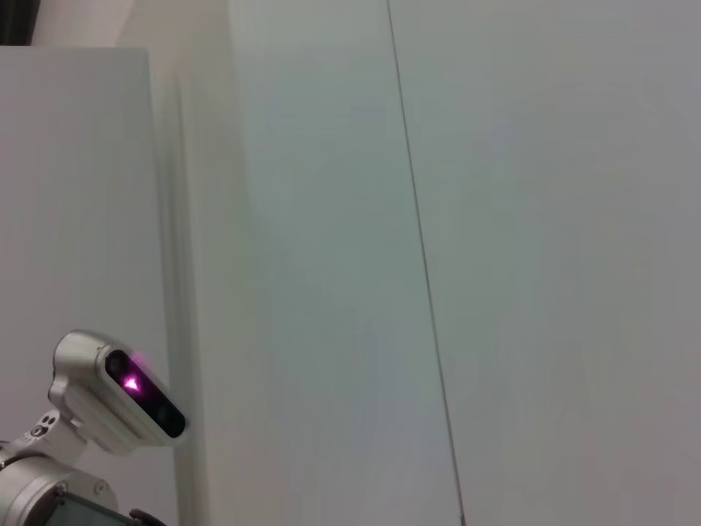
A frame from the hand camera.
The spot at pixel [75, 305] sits 1217 millimeters from the camera.
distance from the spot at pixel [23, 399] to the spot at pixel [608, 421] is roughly 1055 millimeters
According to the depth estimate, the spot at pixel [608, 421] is 440 millimeters from the camera.
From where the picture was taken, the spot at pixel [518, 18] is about 461 millimeters away.
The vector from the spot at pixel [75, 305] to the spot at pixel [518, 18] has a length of 1011 millimeters.
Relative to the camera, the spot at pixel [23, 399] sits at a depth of 1171 millimeters.
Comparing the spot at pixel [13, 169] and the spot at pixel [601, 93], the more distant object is the spot at pixel [13, 169].
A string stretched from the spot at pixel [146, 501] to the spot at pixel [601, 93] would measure 1087 millimeters.
